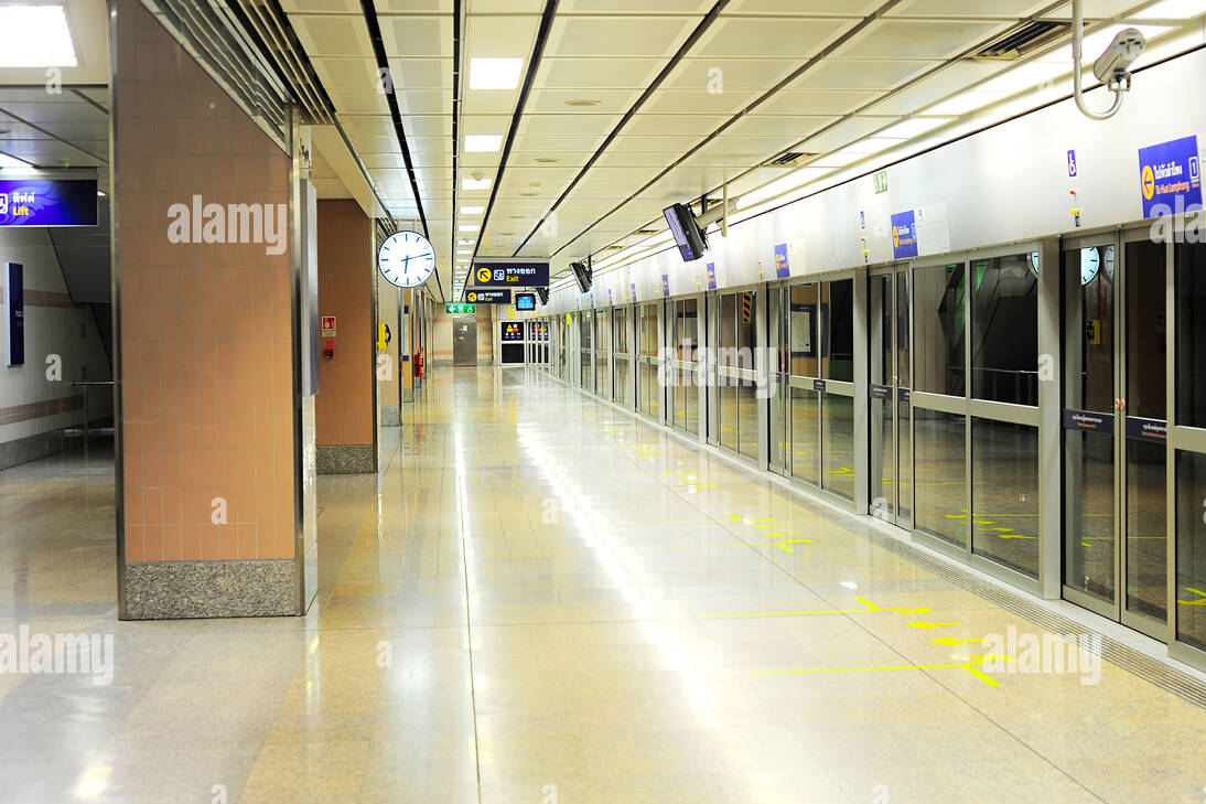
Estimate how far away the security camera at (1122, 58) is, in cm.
537.5
